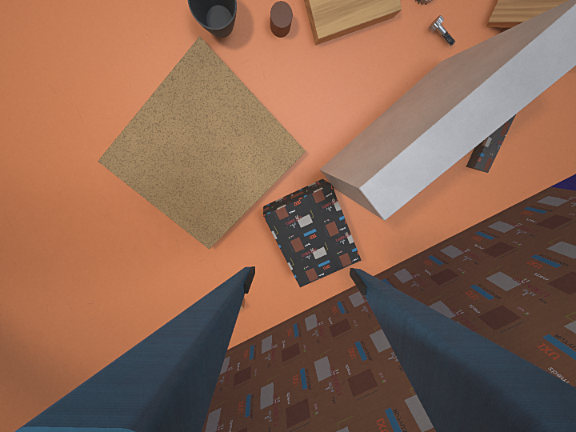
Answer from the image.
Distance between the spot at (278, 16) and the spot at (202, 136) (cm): 18.9
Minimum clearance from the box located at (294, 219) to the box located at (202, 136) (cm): 1.7
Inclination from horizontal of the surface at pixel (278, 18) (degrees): 0
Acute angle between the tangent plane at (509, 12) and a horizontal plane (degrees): 39
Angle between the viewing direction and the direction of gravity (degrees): 18
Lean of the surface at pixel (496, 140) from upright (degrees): 69
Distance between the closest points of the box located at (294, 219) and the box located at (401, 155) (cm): 0.5
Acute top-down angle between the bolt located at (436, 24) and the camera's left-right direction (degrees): 36
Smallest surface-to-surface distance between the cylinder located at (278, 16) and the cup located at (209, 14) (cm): 4.3
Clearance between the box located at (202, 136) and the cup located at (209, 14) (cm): 1.2
